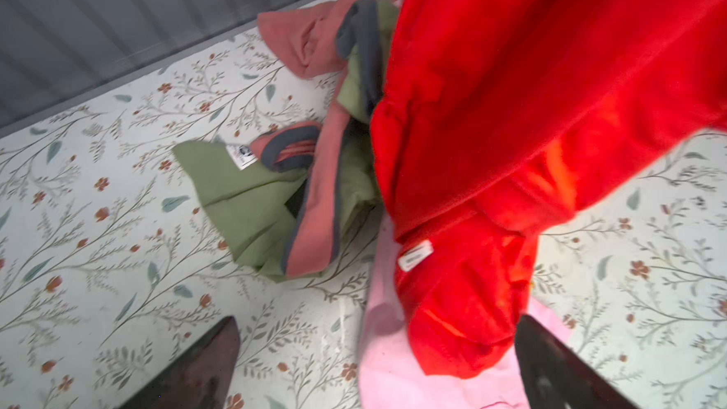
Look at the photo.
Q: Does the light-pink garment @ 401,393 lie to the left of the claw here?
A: No.
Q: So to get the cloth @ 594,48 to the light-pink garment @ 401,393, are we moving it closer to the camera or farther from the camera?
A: farther
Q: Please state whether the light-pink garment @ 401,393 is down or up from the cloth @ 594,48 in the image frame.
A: down
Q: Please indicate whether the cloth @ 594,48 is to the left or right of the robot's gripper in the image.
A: right
